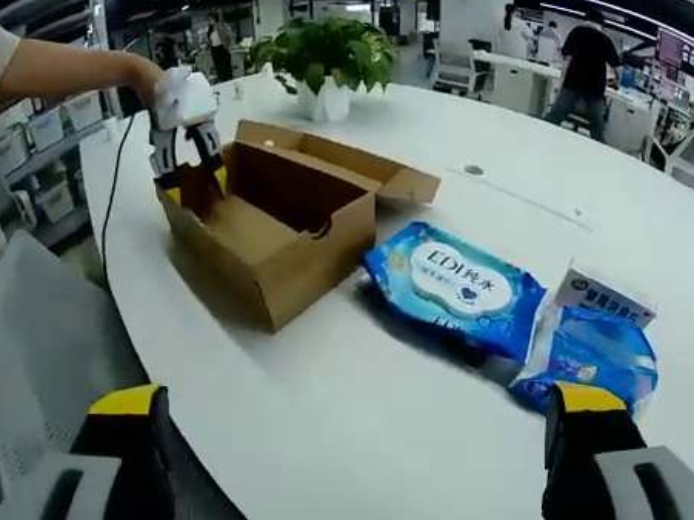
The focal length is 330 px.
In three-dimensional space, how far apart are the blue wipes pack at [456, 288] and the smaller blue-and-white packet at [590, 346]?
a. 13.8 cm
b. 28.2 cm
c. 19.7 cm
a. 13.8 cm

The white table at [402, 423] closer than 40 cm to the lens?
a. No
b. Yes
b. Yes

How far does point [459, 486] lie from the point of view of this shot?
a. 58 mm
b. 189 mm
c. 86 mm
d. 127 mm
b. 189 mm

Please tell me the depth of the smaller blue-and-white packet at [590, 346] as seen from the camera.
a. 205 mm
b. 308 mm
a. 205 mm

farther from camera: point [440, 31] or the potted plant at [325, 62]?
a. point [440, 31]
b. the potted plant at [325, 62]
a. point [440, 31]

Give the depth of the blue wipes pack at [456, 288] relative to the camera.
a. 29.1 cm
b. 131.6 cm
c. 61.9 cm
a. 29.1 cm

